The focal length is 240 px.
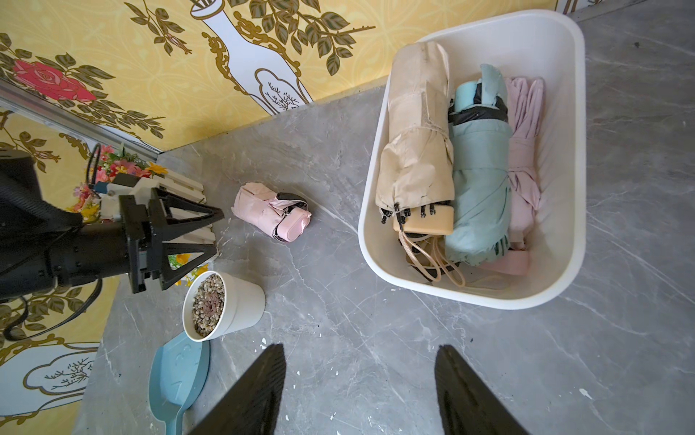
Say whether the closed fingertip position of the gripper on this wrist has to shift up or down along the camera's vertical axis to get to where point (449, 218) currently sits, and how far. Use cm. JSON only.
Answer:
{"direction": "up", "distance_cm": 5.1}

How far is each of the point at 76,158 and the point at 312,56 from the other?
0.643 meters

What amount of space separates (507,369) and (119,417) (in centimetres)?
69.9

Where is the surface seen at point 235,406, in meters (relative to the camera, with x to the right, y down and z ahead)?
(-0.032, 0.046, 0.065)

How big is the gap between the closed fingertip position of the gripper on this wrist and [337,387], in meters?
0.284

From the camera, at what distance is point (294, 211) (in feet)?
1.285

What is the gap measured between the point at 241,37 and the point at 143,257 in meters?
0.353

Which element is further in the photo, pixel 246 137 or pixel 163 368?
pixel 246 137

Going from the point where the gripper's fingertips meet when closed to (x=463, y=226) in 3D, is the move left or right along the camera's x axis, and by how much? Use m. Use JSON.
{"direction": "right", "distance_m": 0.097}

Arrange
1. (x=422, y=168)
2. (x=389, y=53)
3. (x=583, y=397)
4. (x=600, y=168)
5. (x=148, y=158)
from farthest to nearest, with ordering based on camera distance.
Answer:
(x=148, y=158) → (x=389, y=53) → (x=600, y=168) → (x=583, y=397) → (x=422, y=168)

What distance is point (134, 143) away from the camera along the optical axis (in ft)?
2.211

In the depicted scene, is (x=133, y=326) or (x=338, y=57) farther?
(x=133, y=326)

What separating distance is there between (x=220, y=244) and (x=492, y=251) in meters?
0.490

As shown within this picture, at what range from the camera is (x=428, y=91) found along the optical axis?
19.6 centimetres

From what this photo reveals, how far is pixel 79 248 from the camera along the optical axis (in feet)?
0.815

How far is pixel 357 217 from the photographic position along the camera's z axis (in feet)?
1.286

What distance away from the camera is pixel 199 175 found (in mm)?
596

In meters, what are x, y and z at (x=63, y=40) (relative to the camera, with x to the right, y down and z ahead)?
(-0.497, -0.282, 0.417)

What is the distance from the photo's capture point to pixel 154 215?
273 mm

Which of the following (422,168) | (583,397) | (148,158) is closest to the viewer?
(422,168)

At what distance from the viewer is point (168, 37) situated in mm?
410

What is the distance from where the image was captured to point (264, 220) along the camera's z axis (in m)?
0.400

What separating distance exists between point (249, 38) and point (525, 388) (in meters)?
0.590

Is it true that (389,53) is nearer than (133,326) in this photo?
Yes

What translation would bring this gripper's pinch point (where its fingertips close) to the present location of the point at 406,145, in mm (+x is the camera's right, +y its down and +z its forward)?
(42, -107, 107)

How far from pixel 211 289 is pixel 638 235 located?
528mm

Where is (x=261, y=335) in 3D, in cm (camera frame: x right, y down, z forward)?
(-15.5, 17.9, 40.1)
